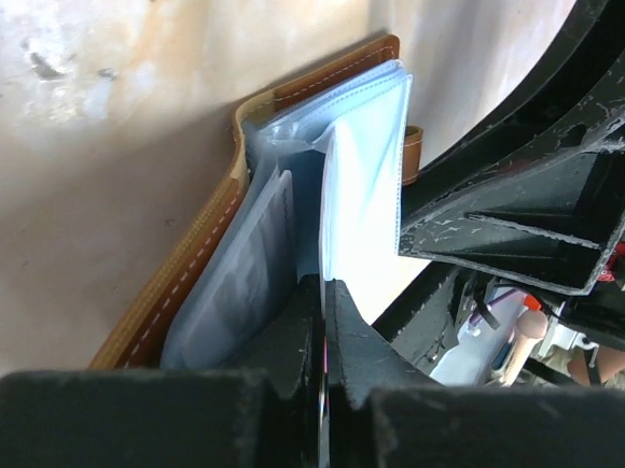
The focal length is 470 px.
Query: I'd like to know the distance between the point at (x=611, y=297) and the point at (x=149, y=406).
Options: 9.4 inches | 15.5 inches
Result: 15.5 inches
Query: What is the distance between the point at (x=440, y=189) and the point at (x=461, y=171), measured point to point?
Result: 0.5 inches
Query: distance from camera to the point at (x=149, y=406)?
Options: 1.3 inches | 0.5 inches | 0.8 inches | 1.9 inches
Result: 1.3 inches
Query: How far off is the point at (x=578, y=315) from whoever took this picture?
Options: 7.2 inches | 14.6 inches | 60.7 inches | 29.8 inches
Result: 14.6 inches
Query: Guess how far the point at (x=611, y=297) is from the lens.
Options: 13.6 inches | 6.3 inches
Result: 13.6 inches
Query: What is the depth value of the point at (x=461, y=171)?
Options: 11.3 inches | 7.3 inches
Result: 7.3 inches
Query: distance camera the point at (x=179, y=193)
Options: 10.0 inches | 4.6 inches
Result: 4.6 inches
